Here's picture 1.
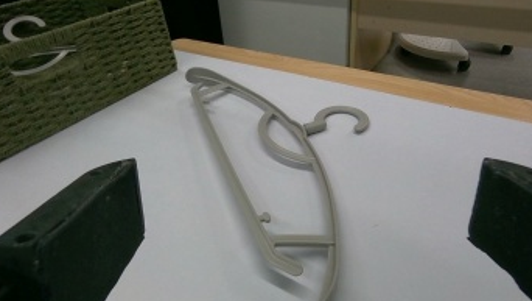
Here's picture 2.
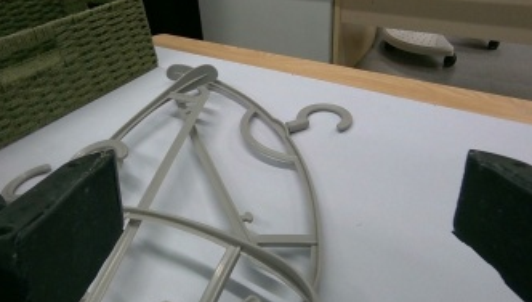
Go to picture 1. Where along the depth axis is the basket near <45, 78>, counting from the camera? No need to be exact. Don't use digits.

forty-three centimetres

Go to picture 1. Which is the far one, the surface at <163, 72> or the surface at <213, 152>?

the surface at <163, 72>

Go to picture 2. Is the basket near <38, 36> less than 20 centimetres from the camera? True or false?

false

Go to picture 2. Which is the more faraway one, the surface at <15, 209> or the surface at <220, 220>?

the surface at <220, 220>

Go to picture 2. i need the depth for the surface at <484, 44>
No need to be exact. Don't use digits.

one hundred ninety centimetres

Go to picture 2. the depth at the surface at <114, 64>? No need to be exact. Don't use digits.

fifty-one centimetres

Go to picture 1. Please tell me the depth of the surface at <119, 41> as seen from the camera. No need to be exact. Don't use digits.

forty-nine centimetres

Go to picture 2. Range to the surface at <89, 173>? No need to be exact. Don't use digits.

eight centimetres

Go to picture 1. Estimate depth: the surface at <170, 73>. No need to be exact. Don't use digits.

fifty-eight centimetres

